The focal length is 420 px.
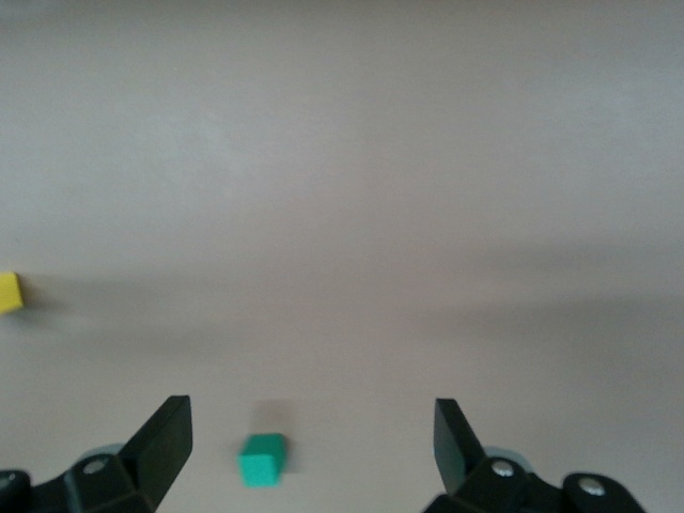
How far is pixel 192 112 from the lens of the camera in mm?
516

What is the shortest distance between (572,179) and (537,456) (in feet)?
1.22

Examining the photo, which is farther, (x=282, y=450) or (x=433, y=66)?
(x=282, y=450)

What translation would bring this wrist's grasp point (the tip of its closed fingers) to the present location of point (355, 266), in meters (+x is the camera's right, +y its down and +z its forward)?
(0.024, -0.049, 0.370)

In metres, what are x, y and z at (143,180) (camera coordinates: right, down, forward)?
(-0.264, -0.103, 0.540)

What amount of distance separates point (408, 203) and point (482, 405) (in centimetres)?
28.9

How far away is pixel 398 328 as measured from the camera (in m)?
0.54

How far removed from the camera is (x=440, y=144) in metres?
0.49

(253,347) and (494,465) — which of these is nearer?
(494,465)

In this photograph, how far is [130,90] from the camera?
51.9 cm

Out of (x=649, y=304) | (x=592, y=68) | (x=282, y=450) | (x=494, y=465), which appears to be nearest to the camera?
(x=494, y=465)

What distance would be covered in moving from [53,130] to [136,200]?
0.14 meters

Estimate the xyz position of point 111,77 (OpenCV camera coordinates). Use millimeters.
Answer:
(-295, -229, 518)

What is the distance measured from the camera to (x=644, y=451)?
54.2cm

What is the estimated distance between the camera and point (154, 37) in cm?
50.3

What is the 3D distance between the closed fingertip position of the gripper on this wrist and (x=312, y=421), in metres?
0.46

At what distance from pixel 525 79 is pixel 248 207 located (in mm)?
364

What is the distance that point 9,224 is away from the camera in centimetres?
57.5

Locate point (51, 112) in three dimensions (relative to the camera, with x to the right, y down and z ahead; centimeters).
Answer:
(-38.3, -19.0, 53.6)

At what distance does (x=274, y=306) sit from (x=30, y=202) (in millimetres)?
367

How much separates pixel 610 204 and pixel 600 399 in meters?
0.25

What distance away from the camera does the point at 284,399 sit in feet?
1.91

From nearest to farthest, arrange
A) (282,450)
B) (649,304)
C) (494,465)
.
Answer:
(494,465) < (649,304) < (282,450)

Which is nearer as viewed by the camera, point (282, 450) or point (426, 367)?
point (426, 367)

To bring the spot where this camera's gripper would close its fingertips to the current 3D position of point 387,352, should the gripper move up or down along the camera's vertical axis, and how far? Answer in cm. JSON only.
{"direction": "down", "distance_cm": 6.6}

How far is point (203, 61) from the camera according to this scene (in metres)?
0.50

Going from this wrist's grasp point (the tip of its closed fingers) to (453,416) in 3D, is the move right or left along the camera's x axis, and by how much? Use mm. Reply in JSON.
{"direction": "right", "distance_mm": 46}
